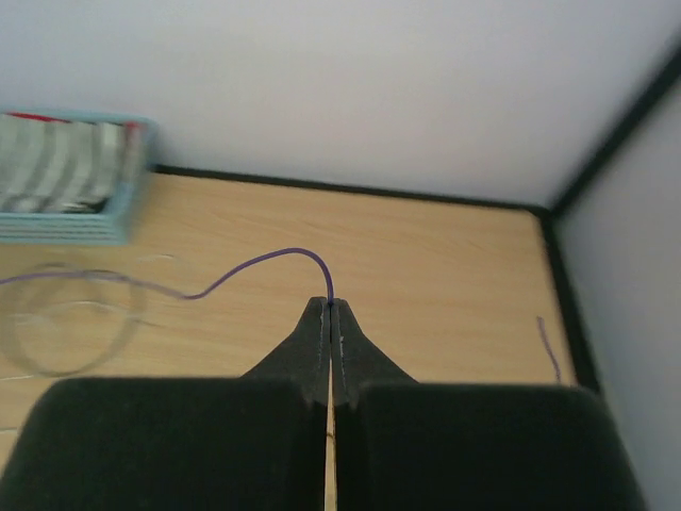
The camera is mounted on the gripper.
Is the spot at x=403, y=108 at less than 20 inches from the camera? no
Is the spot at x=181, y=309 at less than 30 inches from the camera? yes
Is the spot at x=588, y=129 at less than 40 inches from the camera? yes
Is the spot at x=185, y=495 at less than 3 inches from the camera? yes
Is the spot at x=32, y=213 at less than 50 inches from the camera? yes
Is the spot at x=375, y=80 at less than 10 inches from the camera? no
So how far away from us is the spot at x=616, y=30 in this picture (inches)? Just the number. 20.0
